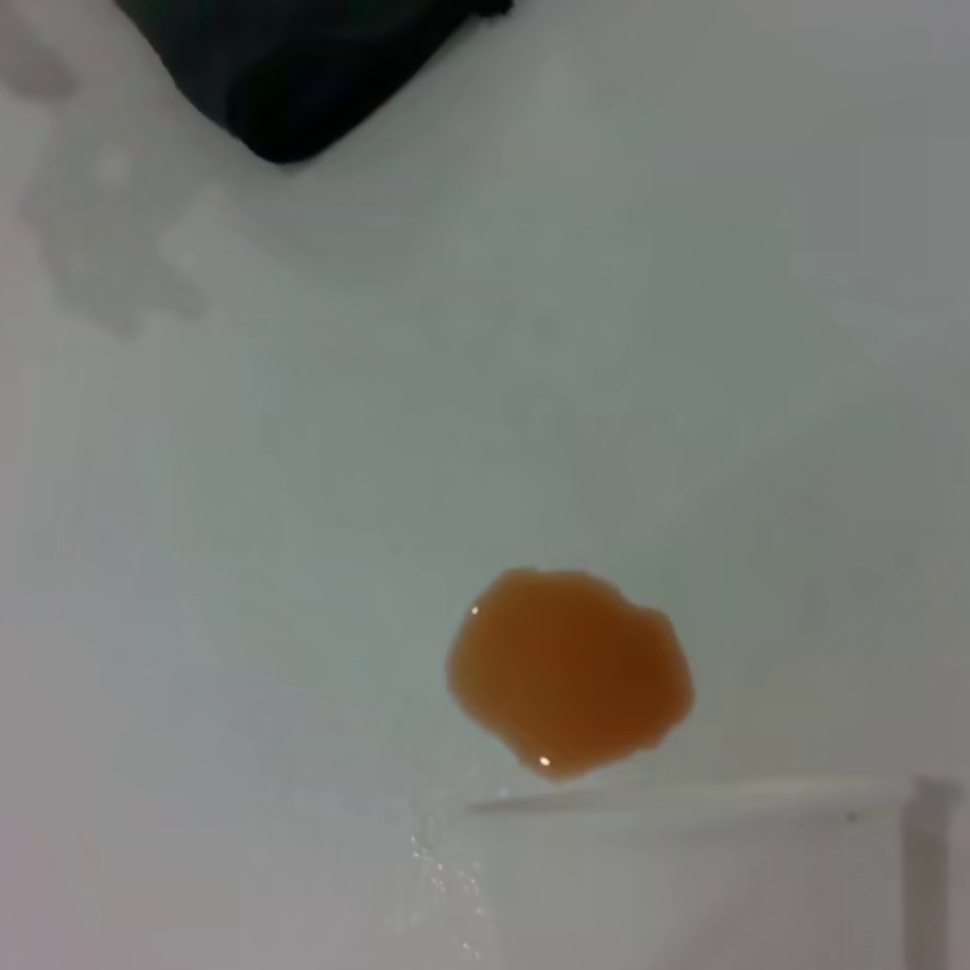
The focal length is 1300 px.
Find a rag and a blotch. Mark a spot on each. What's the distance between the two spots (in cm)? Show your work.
Rag: pixel (311, 63), depth: about 28.6 cm
Blotch: pixel (567, 669), depth: about 26.3 cm
Difference across the image: about 14.1 cm
Depth difference = 28.6 - 26.3 = 2.3 cm
Total distance = sqrt(difference across the image^2 + depth difference^2) = sqrt(14.1^2 + 2.3^2) = 14.3 cm
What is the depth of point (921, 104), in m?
0.283
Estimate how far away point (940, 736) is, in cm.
25.0
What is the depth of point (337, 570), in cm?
27.9
